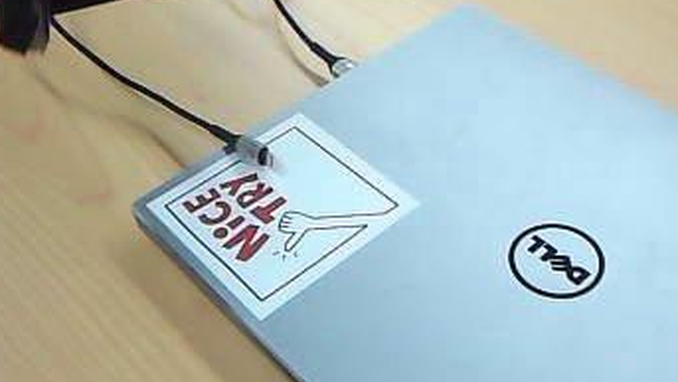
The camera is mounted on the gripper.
Q: Suppose the robot wants the silver laptop to leave its view as fast as possible. Should it rotate the camera left or right?
A: Left
Q: Pushing the silver laptop rightward: does that bring it nearer the image centre?
A: No
